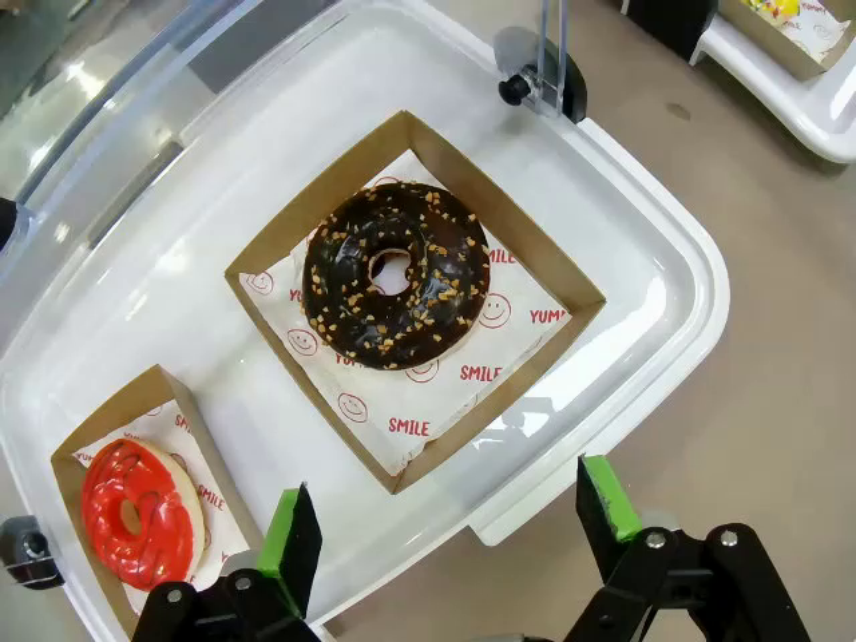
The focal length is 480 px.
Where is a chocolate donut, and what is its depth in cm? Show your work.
Position in the image: (403, 331)
Edge pixels: (395, 183), (395, 368)
Span in the image = 368 − 183 = 185 px
Real span ≈ 8.8 cm
Distance = focal length × real span ÷ span in the image = 480 × 8.8 ÷ 185 = 22.8 cm
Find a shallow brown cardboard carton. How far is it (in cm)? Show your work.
Position in the image: (403, 133)
Edge pixels: (309, 185), (507, 406)
Span in the image = √((507 − 309)² + (406 − 185)²) = 297 px
Real span ≈ 15.1 cm
Distance = focal length × real span ÷ span in the image = 480 × 15.1 ÷ 297 = 24.4 cm
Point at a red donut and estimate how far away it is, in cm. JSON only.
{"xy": [153, 547], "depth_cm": 22.4}
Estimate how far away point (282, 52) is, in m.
0.275
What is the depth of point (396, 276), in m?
0.254
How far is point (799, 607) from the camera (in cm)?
19.4
